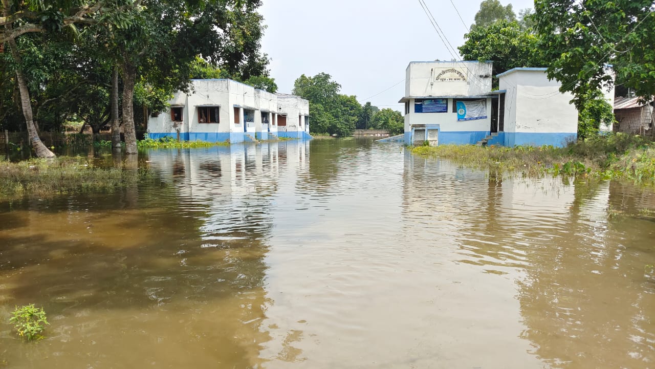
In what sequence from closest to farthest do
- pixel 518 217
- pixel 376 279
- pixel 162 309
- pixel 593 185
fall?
pixel 162 309 → pixel 376 279 → pixel 518 217 → pixel 593 185

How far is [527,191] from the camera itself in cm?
1136

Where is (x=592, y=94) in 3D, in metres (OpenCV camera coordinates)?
(15.68, -5.32, 26.36)

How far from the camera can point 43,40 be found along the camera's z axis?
750 inches

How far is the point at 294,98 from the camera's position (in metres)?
62.3

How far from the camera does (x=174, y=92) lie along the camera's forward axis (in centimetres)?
3947

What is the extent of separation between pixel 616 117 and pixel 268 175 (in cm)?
3005

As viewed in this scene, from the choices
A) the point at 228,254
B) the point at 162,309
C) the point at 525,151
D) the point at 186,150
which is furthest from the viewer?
the point at 186,150

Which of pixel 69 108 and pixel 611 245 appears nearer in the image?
pixel 611 245

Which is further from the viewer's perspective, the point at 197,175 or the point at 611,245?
the point at 197,175

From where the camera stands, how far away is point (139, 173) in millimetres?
15406

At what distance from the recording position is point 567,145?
821 inches

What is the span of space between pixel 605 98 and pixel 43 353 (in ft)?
113

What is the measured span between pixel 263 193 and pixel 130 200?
3086 millimetres

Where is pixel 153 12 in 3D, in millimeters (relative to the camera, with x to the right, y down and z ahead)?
(-8362, -8301, 21469)

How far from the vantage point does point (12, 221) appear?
7.88m

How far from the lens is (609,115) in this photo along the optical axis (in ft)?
99.2

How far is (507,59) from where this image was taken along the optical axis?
34.7 metres

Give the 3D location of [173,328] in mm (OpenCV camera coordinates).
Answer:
(-1344, 1258, 3887)

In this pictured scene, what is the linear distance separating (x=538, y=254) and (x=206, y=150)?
29.1 meters

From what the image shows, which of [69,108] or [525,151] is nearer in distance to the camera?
[525,151]

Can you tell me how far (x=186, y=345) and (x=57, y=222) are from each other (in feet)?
18.2

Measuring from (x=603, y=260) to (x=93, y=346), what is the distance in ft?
19.0
